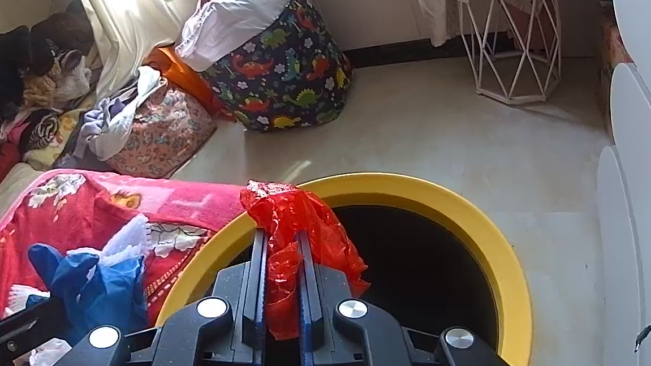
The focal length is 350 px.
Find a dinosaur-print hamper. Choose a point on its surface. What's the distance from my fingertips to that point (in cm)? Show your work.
Where the fingertips would meet: at (283, 250), depth ≈ 12.9 cm
Dinosaur-print hamper: at (288, 78), depth ≈ 118.2 cm
Ahead = object depth - fingertip depth = 118.2 - 12.9 = 105.3 cm
Right of the fingertips ≈ 2.4 cm
Down from the fingertips ≈ -30.2 cm
Total distance = √(ahead² + right² + down²) = √(105.3² + 2.4² + (-30.2)²) = 109.6 cm
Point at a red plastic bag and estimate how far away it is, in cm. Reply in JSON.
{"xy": [284, 211], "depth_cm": 12.2}
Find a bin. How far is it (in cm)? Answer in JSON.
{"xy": [451, 249], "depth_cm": 23.0}
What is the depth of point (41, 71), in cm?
145.4
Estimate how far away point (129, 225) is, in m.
0.347
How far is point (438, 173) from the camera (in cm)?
90.4
